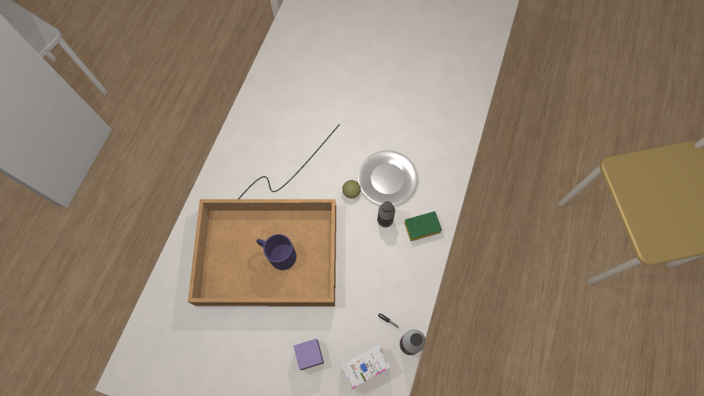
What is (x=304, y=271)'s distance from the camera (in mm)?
1452

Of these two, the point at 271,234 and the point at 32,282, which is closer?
the point at 271,234

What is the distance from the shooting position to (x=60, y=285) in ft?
7.360

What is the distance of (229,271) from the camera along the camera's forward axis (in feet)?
4.771

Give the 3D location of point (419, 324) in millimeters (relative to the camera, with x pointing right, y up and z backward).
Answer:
(190, -356, -1398)

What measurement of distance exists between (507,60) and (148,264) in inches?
81.94

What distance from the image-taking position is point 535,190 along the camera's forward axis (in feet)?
7.808

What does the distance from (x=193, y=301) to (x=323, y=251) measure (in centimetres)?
38.8

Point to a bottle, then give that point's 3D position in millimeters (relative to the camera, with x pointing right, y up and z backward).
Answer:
(386, 214), at (97, -48, -1408)

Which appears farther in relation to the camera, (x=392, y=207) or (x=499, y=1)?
(x=499, y=1)

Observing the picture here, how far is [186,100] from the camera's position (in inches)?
101.51

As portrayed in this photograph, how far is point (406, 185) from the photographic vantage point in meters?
1.537

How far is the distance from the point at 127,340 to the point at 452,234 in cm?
98.4

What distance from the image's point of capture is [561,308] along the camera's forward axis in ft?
7.162

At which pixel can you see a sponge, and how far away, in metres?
(423, 225), 1.468 metres

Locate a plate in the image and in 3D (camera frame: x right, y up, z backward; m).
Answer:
[387,177], at (0.112, 0.065, -1.553)

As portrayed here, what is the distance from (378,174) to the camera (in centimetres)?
155.6

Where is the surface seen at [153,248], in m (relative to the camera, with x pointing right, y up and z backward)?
(-0.922, -0.236, -2.299)

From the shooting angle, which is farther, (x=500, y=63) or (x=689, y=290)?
(x=689, y=290)

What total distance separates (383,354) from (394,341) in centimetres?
9.6
